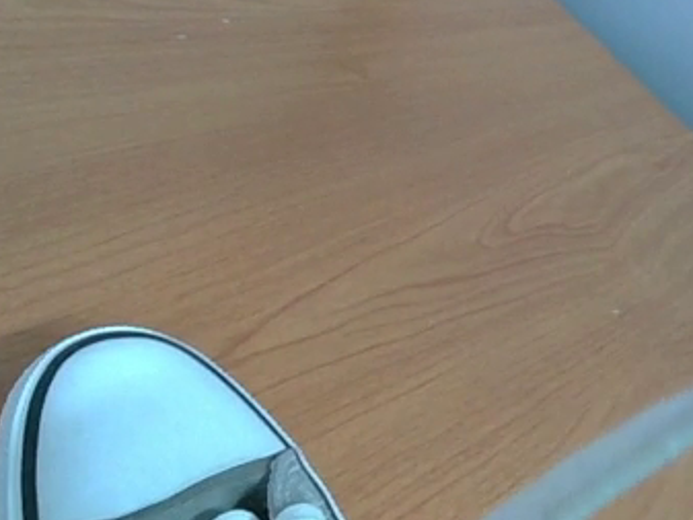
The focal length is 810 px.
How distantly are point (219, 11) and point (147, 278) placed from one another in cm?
19.3

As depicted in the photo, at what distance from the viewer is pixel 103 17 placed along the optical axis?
371mm

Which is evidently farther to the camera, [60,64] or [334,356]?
[60,64]

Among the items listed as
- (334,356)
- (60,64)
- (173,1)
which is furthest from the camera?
(173,1)

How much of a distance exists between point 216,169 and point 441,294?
4.37 inches

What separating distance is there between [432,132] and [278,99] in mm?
94

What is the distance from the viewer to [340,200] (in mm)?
365

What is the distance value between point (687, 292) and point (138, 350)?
0.36 metres

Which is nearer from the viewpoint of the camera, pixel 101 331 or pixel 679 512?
pixel 101 331

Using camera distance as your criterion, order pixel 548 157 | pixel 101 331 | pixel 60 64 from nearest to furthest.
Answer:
pixel 101 331
pixel 60 64
pixel 548 157

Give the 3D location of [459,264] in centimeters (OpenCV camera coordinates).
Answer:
(5.2, 0.2, 37.7)

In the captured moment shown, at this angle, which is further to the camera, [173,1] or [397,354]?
[173,1]

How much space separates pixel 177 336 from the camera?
0.27 metres

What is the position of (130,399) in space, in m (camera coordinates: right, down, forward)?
(-0.054, 0.035, 0.199)

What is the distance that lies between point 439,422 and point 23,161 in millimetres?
182

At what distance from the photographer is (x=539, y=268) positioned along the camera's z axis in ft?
1.34

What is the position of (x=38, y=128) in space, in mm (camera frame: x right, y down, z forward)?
(-117, -50, 305)

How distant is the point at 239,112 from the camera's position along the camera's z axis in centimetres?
37.3

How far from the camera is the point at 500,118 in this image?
0.49 metres

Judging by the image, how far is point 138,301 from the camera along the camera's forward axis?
27.4cm

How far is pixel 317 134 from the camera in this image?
0.39 m

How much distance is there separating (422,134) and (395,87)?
1.46 inches

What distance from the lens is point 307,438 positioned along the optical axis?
27.0 centimetres
